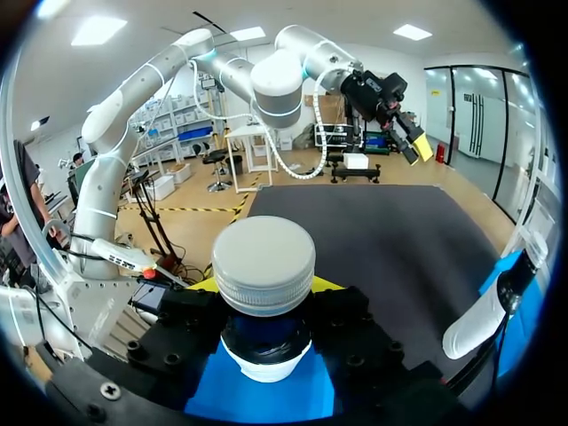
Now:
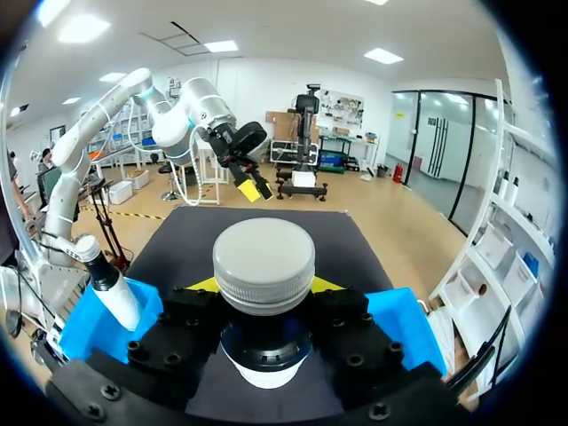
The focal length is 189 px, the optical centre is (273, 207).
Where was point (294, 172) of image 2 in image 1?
[345, 154]
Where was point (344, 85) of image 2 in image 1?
[377, 64]
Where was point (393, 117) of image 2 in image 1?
[429, 95]
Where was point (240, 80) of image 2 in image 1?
hidden
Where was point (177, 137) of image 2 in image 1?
[292, 85]
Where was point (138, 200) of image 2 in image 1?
[182, 194]
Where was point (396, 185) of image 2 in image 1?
[439, 165]
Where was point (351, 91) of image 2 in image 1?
[386, 70]
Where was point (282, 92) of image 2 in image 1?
hidden
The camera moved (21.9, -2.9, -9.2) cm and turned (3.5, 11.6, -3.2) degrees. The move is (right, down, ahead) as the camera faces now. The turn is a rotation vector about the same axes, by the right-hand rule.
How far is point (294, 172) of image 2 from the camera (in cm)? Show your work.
Same point in image 1: (345, 154)
Lens distortion: too large to triangulate
Depth ≈ 251.9 cm
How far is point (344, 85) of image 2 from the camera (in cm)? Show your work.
Same point in image 1: (377, 64)
Lens distortion: too large to triangulate
Depth ≈ 349.2 cm
